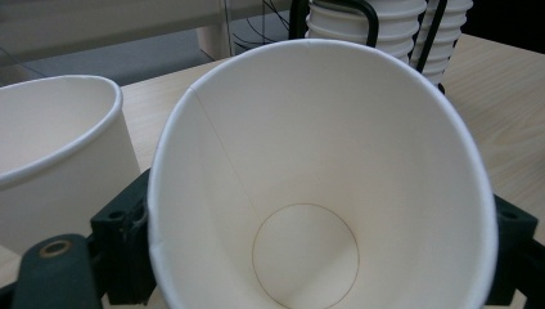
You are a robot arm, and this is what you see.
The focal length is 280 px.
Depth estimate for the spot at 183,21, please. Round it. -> about 0.92 m
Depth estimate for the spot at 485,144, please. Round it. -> about 0.26 m
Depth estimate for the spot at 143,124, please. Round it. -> about 0.29 m
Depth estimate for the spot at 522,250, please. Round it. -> about 0.06 m
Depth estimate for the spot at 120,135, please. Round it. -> about 0.13 m
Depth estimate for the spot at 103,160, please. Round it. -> about 0.12 m
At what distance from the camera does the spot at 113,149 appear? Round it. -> about 0.12 m
